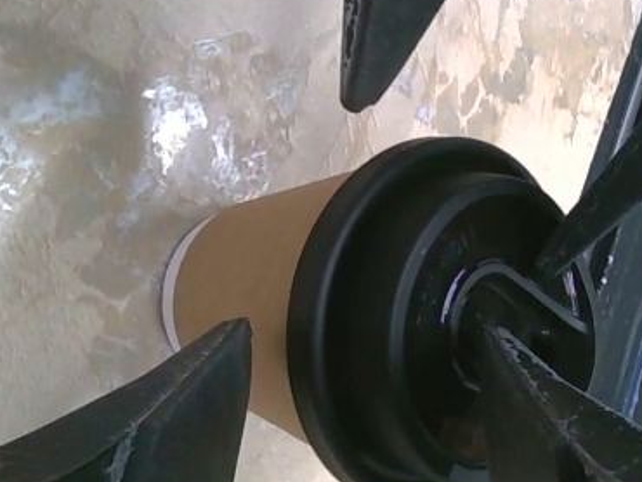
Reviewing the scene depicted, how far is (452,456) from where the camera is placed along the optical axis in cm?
13.9

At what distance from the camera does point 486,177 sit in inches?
5.66

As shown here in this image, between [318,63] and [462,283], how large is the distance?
0.465ft

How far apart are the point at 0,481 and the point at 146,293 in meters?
0.147

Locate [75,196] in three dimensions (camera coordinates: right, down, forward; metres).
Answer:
(-0.070, -0.013, 0.204)

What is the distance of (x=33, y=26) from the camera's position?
0.647 feet

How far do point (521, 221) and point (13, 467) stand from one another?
4.38 inches

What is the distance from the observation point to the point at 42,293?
200mm

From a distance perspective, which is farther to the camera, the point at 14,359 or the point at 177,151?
the point at 177,151

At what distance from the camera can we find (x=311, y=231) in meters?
0.141

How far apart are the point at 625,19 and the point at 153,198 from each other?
322 millimetres

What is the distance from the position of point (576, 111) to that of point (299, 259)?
0.274 m

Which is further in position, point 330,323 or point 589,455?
point 330,323

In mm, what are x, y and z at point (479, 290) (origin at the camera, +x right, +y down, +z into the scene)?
(35, 11, 145)

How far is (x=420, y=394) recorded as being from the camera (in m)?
0.134

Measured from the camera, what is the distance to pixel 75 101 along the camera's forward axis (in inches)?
8.04

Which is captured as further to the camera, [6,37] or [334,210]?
[6,37]

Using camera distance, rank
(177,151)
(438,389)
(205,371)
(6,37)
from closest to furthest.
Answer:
(205,371), (438,389), (6,37), (177,151)

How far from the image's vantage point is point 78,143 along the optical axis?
20.5 cm

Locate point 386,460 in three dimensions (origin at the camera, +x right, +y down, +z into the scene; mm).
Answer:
(14, 45, 139)

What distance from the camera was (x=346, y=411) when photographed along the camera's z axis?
137 mm

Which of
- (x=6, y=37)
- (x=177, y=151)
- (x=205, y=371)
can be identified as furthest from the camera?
(x=177, y=151)

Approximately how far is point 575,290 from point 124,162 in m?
0.137
